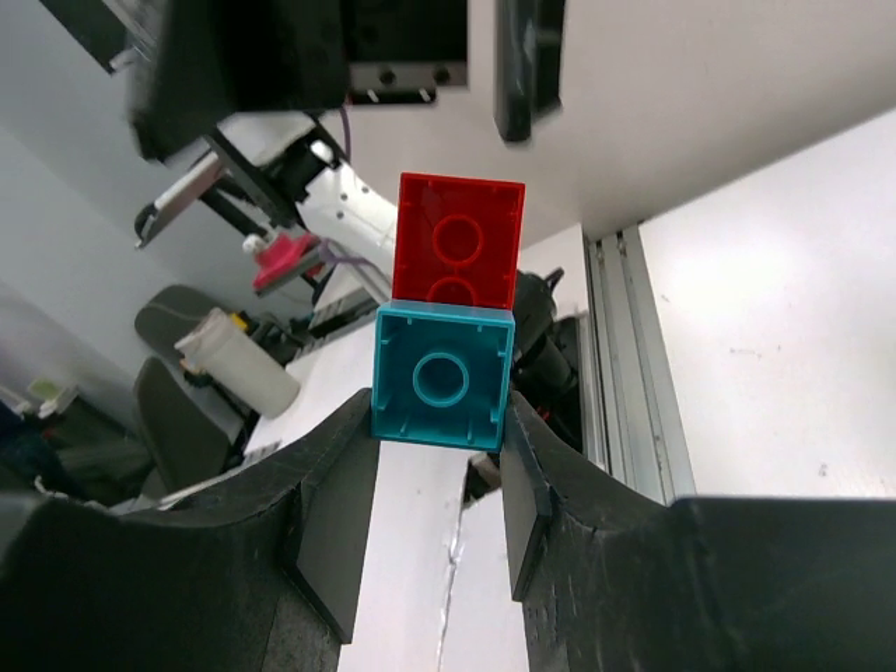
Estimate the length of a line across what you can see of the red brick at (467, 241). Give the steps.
True span ≈ 3.2 cm
Opposite edges: (396, 235), (519, 246)
Span in pixels = √((519 - 396)² + (246 - 235)²) = 123 px
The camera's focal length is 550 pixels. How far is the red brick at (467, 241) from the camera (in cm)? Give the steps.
Distance = focal length × true span / span in pixels = 550 × 3.2 / 123 = 14.3 cm
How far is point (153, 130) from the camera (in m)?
0.12
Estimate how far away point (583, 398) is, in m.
0.53
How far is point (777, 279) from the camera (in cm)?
49.9
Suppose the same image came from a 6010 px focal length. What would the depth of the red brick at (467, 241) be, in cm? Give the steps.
Distance = focal length × true span / span in pixels = 6010 × 3.2 / 123 = 156.4 cm
